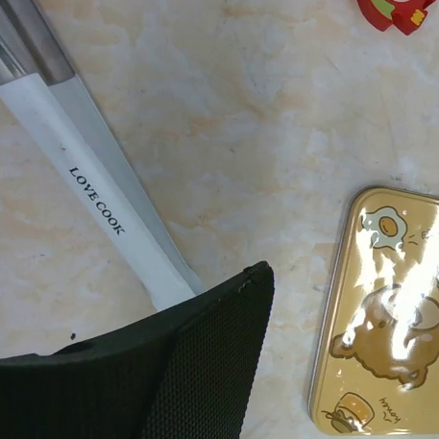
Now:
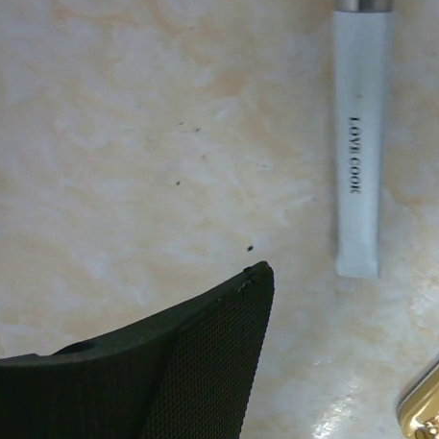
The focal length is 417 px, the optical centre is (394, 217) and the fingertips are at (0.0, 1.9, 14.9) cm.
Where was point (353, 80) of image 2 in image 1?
[49, 137]
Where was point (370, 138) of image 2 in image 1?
[100, 179]
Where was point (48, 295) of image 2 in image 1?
out of view
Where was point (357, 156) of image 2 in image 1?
[99, 199]
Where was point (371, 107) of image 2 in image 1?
[81, 153]
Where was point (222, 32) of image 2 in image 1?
out of view
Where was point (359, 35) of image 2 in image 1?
[24, 98]
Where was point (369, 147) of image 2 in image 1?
[104, 187]
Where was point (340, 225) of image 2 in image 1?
[132, 268]
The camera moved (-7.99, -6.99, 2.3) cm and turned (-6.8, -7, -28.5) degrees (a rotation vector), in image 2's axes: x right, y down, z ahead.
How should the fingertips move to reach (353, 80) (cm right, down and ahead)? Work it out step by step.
Same point in image 1: (49, 137)
Lens distortion: small
Corrected for the turn = (49, 137) rotated by (6.8, 7, 28.5) degrees = (197, -46)
Disparity in x = 197 − 353 = -156 px
Pixels from centre = 197 − 394 = -197 px
Depth = (focal length × move right − pixels from centre × move ahead) / disparity = (417 × (-7.99) − (-197) × 2.3) / (-156) = (-3331.83 − (-453.1)) / (-156) = -2878.73 / (-156) = 18.5 cm
Right of the camera = (x − centre x) × depth / focal length = (353 − 394) × 18.5 / 417 = -1.8 cm
Down from the camera = (y − centre y) × depth / focal length = (80 − 217) × 18.5 / 417 = -6.1 cm
Offset = (right, down, depth) − fingertips = (-1.8, -6.1, 18.5) − (0.0, 1.9, 14.9) = (-1.8, -8.0, 3.6) cm
Between the fingers? no
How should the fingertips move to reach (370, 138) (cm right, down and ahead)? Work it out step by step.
Same point in image 1: (100, 179)
Lens distortion: small
Corrected for the turn = (100, 179) rotated by (6.8, 7, 28.5) degrees = (222, 14)
Disparity in x = 222 − 370 = -148 px
Pixels from centre = 222 − 394 = -172 px
Depth = (focal length × move right − pixels from centre × move ahead) / disparity = (417 × (-7.99) − (-172) × 2.3) / (-148) = (-3331.83 − (-395.6)) / (-148) = -2936.23 / (-148) = 19.8 cm
Right of the camera = (x − centre x) × depth / focal length = (370 − 394) × 19.8 / 417 = -1.1 cm
Down from the camera = (y − centre y) × depth / focal length = (138 − 217) × 19.8 / 417 = -3.8 cm
Offset = (right, down, depth) − fingertips = (-1.1, -3.8, 19.8) − (0.0, 1.9, 14.9) = (-1.1, -5.7, 4.9) cm
Between the fingers? no
